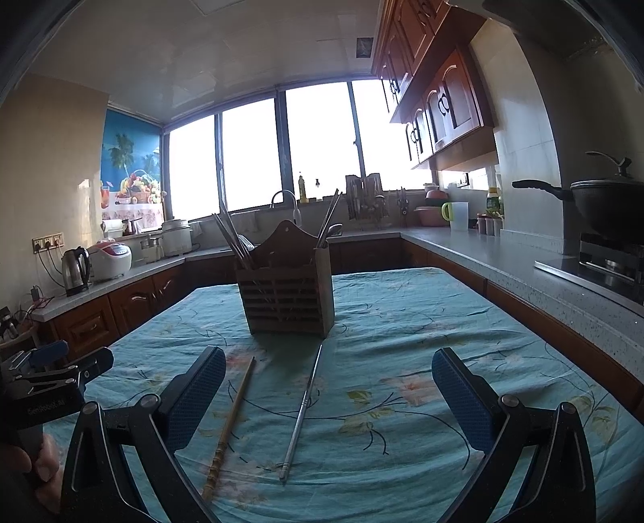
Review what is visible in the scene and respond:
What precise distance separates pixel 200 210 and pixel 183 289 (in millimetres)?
1062

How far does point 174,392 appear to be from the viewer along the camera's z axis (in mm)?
66

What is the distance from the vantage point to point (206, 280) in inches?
60.63

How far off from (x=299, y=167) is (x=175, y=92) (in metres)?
1.46

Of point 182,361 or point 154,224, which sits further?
point 154,224

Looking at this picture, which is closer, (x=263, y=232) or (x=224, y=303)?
(x=224, y=303)

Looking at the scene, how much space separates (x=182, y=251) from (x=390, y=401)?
80.44 inches

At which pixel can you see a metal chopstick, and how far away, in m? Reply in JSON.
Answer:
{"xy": [302, 408], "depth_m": 0.226}

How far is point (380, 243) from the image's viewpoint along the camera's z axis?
139.7 cm

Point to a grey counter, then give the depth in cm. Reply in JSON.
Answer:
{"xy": [523, 277], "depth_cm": 35.9}

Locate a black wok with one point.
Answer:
[604, 200]

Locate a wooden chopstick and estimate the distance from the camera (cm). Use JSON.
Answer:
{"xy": [230, 424], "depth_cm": 20.1}

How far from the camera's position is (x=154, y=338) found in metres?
0.40

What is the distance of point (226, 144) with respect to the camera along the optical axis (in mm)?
2030

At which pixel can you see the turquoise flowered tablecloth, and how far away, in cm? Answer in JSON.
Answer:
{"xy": [402, 345], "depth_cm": 32.2}

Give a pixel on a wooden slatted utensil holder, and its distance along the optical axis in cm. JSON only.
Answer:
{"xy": [287, 297], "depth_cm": 38.0}

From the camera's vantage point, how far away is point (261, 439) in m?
0.18

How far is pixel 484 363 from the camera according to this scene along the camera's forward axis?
24.1cm

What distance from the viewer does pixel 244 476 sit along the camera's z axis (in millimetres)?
142

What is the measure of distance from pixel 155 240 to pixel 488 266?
6.875 feet

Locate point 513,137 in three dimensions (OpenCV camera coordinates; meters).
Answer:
(0.658, -0.488, 0.583)

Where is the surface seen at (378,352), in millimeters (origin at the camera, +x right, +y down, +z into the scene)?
(69, 102, 317)

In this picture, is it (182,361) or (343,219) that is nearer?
(182,361)
